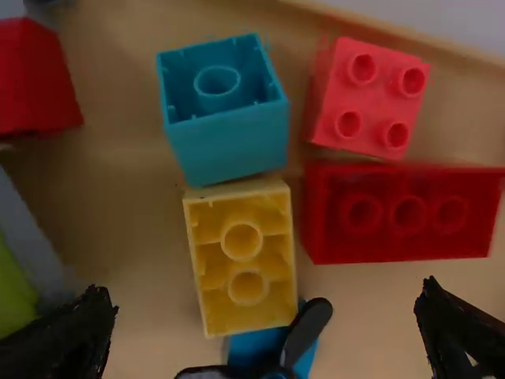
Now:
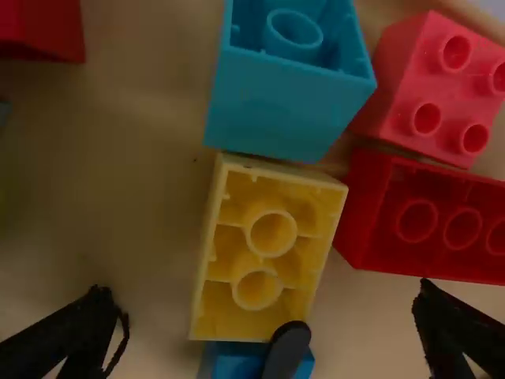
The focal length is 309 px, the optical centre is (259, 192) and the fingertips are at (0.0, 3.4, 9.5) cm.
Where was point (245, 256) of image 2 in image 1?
[227, 261]
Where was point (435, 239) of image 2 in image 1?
[384, 228]
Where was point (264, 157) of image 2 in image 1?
[231, 180]
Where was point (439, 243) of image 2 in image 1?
[389, 231]
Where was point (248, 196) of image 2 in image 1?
[217, 213]
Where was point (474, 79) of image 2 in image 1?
[386, 86]
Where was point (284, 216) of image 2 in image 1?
[247, 225]
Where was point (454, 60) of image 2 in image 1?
[365, 73]
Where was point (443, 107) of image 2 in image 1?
[362, 114]
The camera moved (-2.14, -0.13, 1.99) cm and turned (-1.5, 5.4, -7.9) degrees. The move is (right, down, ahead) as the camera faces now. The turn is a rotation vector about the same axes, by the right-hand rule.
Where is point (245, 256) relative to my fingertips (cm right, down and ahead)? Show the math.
Match in image 1: (227, 261)
Lens distortion: small
Corrected for the turn = (227, 261) rotated by (1.5, -5.4, 7.9) degrees = (189, 246)
Disparity in x = 189 - 245 = -56 px
Pixels from centre = 189 - 259 = -70 px
Depth = (focal length · move right - pixels from centre · move ahead) / disparity = (309 · (-2.14) - (-70) · 1.99) / (-56) = (-661.26 - (-139.3)) / (-56) = -521.96 / (-56) = 9.3 cm
Right of the camera = (x - centre x) · depth / focal length = (245 - 259) · 9.3 / 309 = -0.4 cm
Down from the camera = (y - centre y) · depth / focal length = (256 - 192) · 9.3 / 309 = 1.9 cm
Offset = (right, down, depth) - fingertips = (-0.4, 1.9, 9.3) - (0.0, 3.4, 9.5) = (-0.4, -1.5, -0.2) cm
Between the fingers? maybe
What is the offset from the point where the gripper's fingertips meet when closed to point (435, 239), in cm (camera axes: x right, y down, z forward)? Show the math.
Match in image 1: (384, 228)
Lens distortion: small
Corrected for the turn = (384, 228) rotated by (1.5, -5.4, 7.9) degrees = (346, 233)
Disparity in x = 346 - 435 = -89 px
Pixels from centre = 346 - 259 = 87 px
Depth = (focal length · move right - pixels from centre · move ahead) / disparity = (309 · (-2.14) - 87 · 1.99) / (-89) = (-661.26 - 173.13) / (-89) = -834.39 / (-89) = 9.4 cm
Right of the camera = (x - centre x) · depth / focal length = (435 - 259) · 9.4 / 309 = 5.4 cm
Down from the camera = (y - centre y) · depth / focal length = (239 - 192) · 9.4 / 309 = 1.4 cm
Offset = (right, down, depth) - fingertips = (5.4, 1.4, 9.4) - (0.0, 3.4, 9.5) = (5.4, -2.0, -0.1) cm
Between the fingers? no
